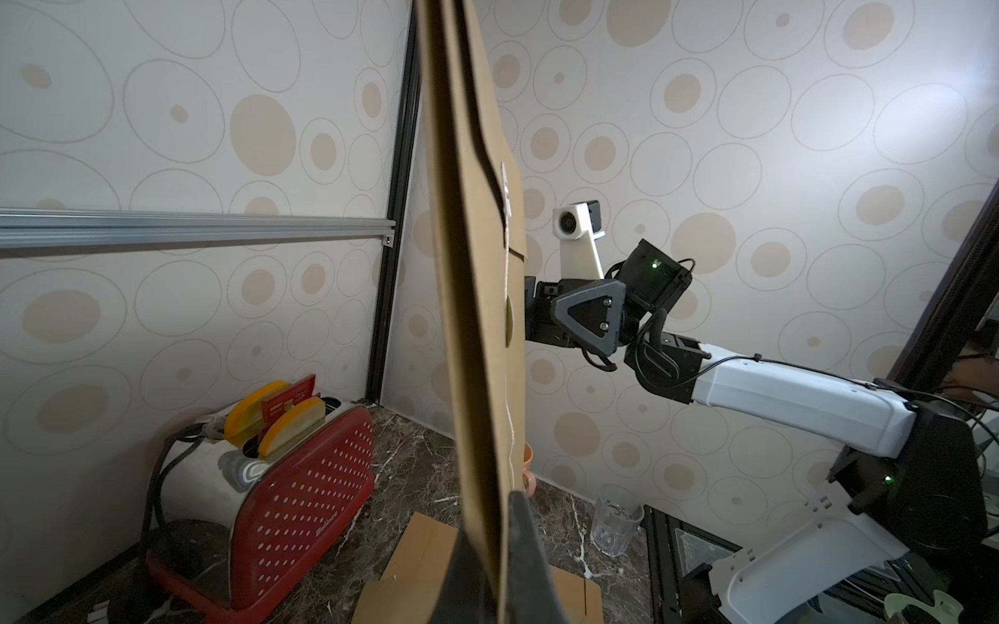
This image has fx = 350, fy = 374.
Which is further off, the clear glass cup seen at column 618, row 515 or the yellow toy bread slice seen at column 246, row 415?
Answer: clear glass cup
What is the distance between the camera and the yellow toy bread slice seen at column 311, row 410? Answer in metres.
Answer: 0.483
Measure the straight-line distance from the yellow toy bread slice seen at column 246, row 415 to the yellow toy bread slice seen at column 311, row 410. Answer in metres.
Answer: 0.075
